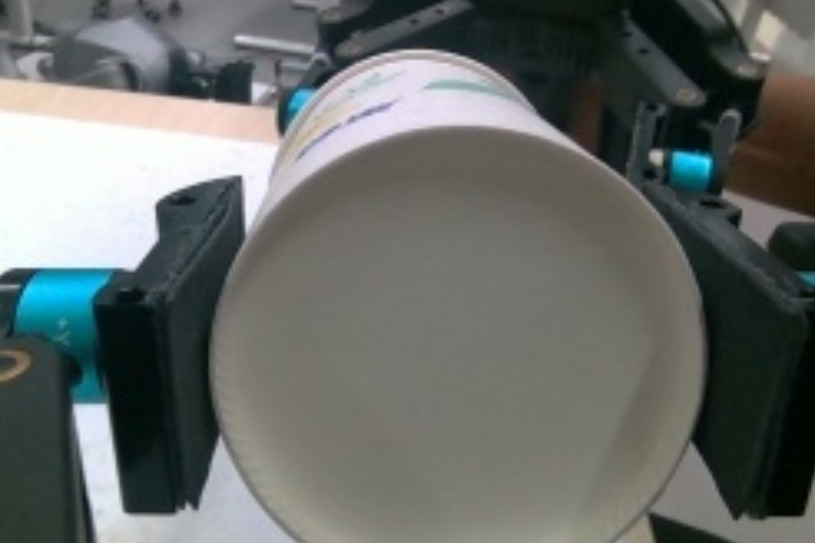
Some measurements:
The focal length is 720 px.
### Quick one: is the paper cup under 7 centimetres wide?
yes

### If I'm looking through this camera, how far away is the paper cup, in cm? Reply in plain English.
The depth is 7.8 centimetres.

